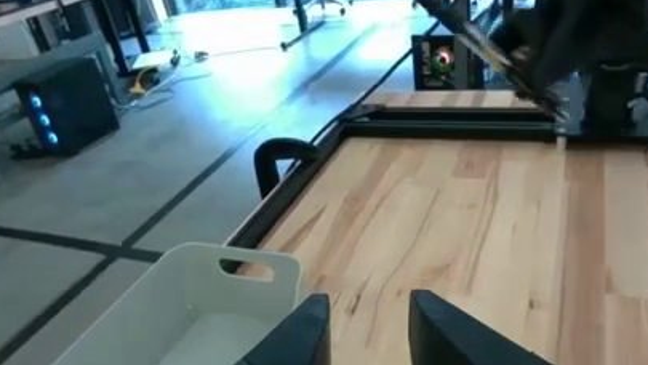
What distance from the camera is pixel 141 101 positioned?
4097 millimetres

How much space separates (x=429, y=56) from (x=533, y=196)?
218.7cm

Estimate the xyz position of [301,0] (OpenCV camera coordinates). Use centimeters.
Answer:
(-22.5, -178.2, 526.8)

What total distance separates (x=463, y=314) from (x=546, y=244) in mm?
477

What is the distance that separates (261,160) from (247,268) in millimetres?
277

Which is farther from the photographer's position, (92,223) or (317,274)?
(92,223)

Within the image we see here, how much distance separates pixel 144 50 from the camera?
4868mm

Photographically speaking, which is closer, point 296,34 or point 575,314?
point 575,314

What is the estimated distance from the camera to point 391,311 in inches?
18.58

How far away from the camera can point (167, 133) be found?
3430mm

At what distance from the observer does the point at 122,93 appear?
13.171 feet

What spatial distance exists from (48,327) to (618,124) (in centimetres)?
192.1

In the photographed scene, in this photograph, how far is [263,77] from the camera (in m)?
4.186

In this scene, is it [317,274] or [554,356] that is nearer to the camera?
[554,356]

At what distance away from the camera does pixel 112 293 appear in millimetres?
1969

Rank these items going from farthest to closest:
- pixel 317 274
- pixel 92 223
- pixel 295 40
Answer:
1. pixel 295 40
2. pixel 92 223
3. pixel 317 274

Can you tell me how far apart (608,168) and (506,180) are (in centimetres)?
11.9

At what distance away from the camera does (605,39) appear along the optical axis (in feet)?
1.140

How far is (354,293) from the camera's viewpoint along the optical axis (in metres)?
0.502

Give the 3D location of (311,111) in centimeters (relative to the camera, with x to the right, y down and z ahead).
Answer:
(-8.4, -44.8, 336.2)

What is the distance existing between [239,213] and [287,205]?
173.3 centimetres

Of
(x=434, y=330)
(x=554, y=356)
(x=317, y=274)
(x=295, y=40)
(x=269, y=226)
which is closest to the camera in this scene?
(x=434, y=330)

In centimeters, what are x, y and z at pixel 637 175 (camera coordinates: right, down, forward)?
(36.2, -0.8, 60.2)
